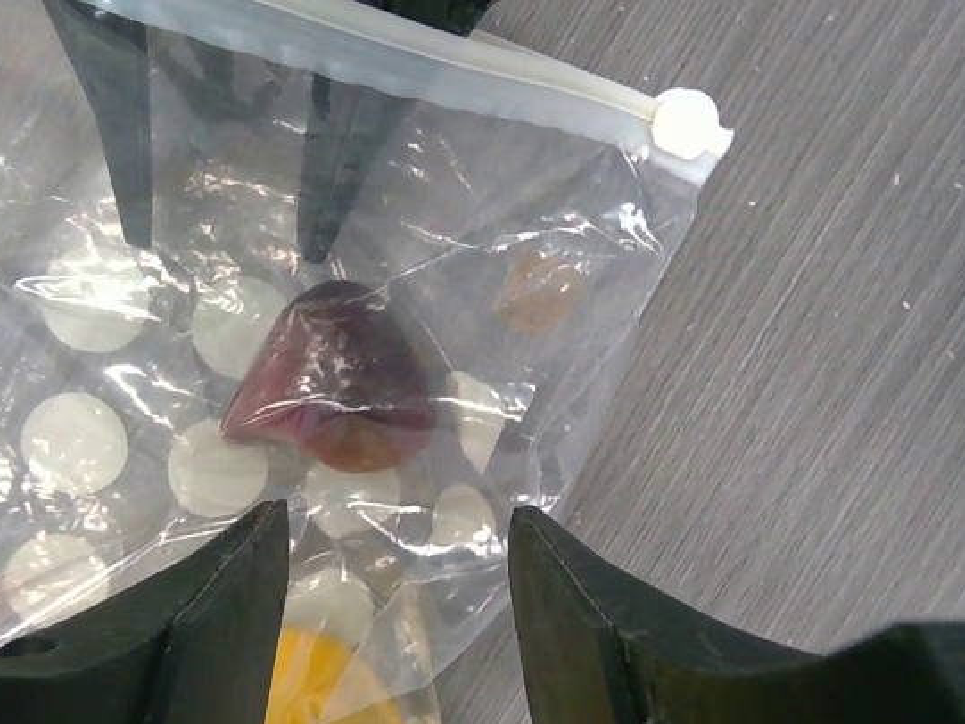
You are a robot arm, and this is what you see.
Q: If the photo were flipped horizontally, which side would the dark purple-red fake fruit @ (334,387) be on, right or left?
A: right
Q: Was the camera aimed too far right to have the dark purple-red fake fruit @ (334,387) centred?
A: yes
